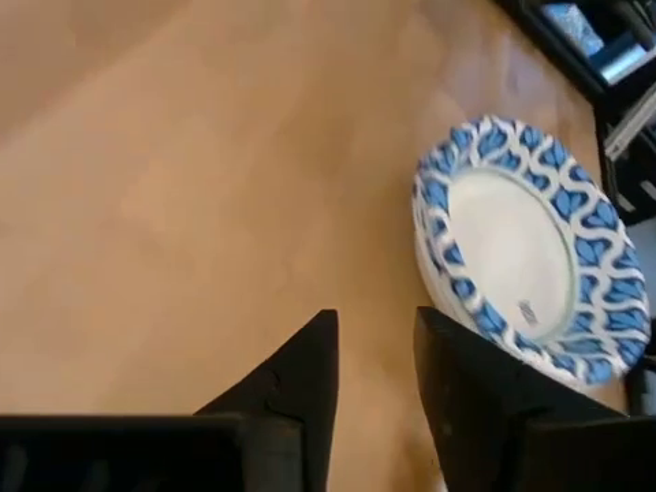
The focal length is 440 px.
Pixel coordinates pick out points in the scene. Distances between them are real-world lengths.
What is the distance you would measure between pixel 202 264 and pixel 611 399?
0.37 m

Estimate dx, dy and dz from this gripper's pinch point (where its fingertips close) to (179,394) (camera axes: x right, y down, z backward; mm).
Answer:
(-69, 39, -66)

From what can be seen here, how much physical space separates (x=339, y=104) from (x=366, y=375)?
0.20 m

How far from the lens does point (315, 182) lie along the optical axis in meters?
0.27

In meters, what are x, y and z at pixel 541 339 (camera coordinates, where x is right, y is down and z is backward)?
(0.140, 0.061, -0.287)

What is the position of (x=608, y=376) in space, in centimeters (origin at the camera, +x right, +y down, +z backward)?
(16.1, 7.5, -25.0)

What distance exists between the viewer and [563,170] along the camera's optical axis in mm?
337

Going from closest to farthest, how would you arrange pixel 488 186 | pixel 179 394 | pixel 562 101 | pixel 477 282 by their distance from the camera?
pixel 179 394, pixel 477 282, pixel 488 186, pixel 562 101

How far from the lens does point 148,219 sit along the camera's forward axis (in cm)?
19.9

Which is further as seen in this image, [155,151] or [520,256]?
[520,256]

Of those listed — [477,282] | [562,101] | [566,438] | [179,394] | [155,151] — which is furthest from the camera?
[562,101]

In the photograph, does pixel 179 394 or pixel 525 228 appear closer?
pixel 179 394

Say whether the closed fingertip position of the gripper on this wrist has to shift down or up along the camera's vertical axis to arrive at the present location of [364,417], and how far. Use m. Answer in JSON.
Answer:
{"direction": "down", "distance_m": 0.066}

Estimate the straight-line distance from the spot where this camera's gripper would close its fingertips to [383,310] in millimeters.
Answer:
155

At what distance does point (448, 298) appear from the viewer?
245 millimetres

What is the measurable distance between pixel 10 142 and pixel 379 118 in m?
0.25

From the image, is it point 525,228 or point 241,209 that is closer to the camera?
point 241,209

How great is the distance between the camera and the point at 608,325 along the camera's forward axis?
0.29 metres

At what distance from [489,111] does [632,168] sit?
0.39 meters

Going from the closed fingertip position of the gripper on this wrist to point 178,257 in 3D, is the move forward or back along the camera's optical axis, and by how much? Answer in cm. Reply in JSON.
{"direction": "forward", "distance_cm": 9.1}

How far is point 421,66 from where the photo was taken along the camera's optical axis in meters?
0.43

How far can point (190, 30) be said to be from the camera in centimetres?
26.5

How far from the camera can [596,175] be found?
0.59 metres

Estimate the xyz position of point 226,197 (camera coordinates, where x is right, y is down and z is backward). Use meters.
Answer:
(-0.053, -0.025, -0.230)

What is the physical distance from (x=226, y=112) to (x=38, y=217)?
0.12m

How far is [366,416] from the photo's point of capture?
0.22m

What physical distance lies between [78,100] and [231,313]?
121 mm
